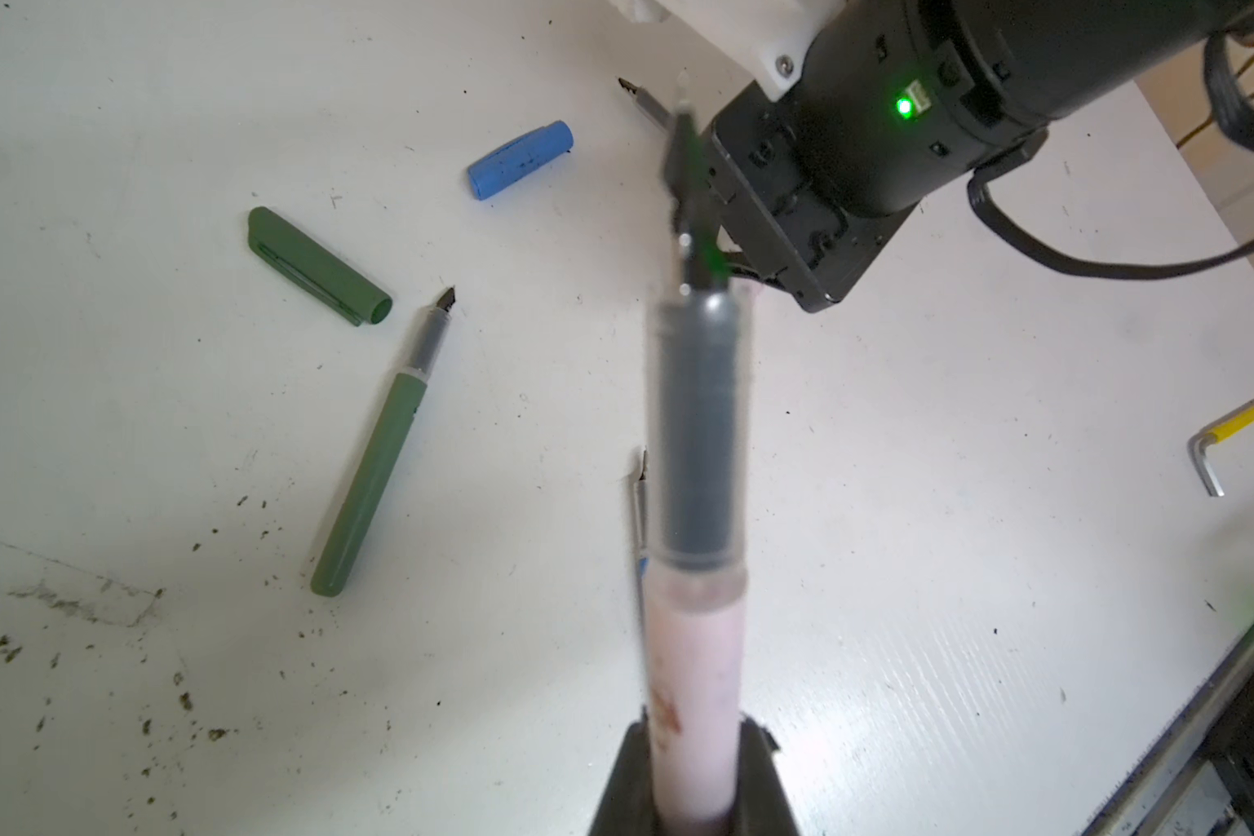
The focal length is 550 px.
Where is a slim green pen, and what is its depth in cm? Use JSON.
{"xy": [410, 382], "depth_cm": 21.3}
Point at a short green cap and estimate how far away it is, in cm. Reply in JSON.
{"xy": [280, 243], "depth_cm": 21.2}
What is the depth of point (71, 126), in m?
0.209
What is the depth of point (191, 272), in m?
0.208
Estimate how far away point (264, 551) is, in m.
0.191
